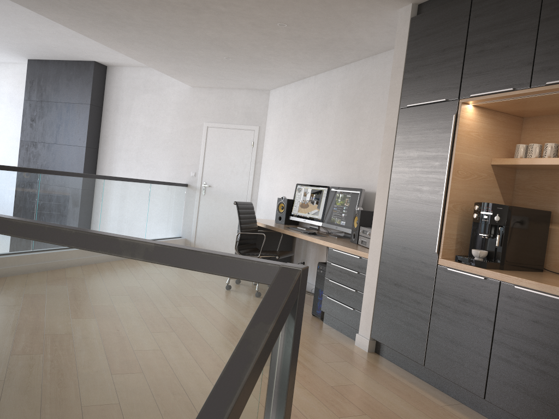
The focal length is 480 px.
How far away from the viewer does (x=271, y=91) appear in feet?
24.6

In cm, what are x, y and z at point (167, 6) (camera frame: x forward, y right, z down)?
(436, -101, -183)

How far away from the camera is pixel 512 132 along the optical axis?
3.36 m

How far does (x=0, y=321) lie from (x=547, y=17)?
9.58ft

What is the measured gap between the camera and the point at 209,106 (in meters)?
7.89

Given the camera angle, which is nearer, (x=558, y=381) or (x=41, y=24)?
(x=558, y=381)

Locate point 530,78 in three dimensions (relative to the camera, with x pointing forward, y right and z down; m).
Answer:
(2.69, 1.40, -0.73)

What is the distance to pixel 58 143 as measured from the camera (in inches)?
336

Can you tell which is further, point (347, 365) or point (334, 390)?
point (347, 365)

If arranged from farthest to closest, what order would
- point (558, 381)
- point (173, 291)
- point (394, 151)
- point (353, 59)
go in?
point (353, 59) > point (394, 151) > point (558, 381) > point (173, 291)

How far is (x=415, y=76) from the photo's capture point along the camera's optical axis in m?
3.57

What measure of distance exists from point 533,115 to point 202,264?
116 inches

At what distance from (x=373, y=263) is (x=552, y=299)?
150cm

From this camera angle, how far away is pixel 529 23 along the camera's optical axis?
2732 millimetres

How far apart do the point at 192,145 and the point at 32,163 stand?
312 centimetres

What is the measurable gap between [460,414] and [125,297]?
2333 mm

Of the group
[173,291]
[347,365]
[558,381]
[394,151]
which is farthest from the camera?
[394,151]

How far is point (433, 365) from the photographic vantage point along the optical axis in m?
3.16

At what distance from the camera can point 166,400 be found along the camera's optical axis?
1222mm

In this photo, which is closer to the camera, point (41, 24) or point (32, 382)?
point (32, 382)

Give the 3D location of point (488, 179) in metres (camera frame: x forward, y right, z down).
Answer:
(3.30, 1.42, -0.20)

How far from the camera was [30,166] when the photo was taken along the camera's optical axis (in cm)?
875

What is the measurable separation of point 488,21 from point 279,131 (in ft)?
14.0
